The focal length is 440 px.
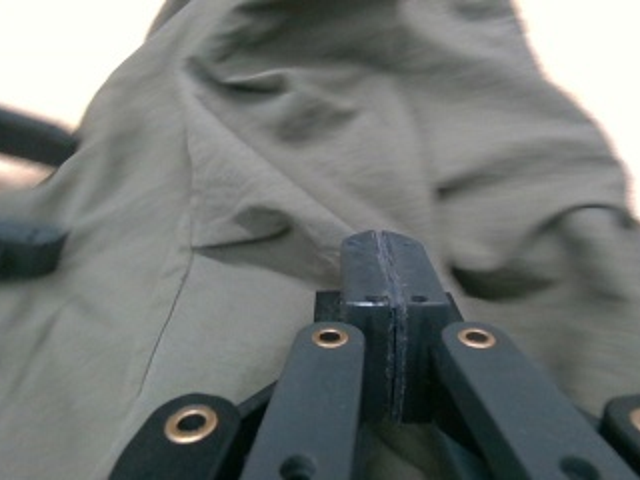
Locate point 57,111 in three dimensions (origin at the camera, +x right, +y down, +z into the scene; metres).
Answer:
(-0.155, -0.076, 0.263)

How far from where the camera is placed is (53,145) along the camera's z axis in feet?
0.689

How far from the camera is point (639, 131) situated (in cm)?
21.1

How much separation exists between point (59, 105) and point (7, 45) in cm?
10.4

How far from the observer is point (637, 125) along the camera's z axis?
214 mm

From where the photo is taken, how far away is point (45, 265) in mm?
173

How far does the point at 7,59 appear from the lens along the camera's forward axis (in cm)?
30.7

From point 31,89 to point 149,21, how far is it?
0.325ft

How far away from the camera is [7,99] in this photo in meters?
0.276

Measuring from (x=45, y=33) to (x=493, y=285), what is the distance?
35.9 cm

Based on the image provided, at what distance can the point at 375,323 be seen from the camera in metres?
0.084

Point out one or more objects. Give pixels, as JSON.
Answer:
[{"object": "garment", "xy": [319, 121]}]

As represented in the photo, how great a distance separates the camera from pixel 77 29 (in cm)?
32.7

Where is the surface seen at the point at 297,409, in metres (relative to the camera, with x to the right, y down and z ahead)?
(-0.003, 0.022, 0.056)
